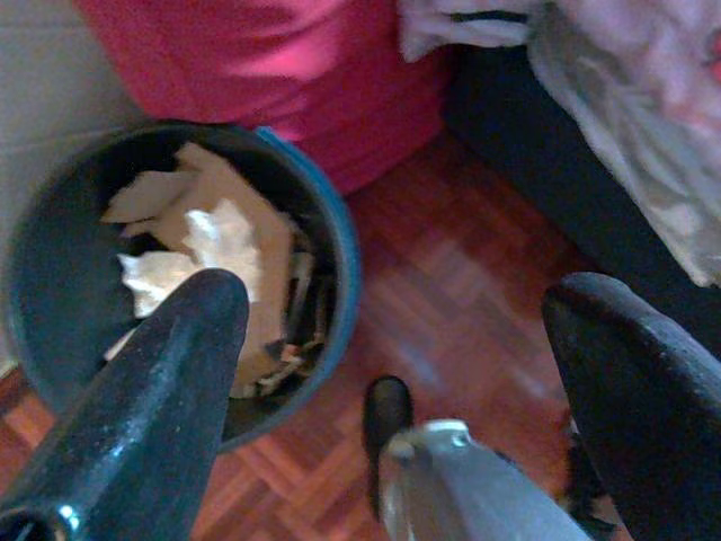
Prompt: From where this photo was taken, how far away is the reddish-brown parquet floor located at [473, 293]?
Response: I'd say 0.667 meters.

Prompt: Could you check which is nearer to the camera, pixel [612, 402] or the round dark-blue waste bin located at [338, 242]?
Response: Pixel [612, 402].

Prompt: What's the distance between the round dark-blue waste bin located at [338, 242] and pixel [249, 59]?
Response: Approximately 0.152 meters.

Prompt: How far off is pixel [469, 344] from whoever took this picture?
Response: I'd say 0.657 meters.

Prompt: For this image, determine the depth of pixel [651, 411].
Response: That's 0.067 meters.

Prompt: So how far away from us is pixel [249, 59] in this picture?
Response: Close to 0.318 meters.

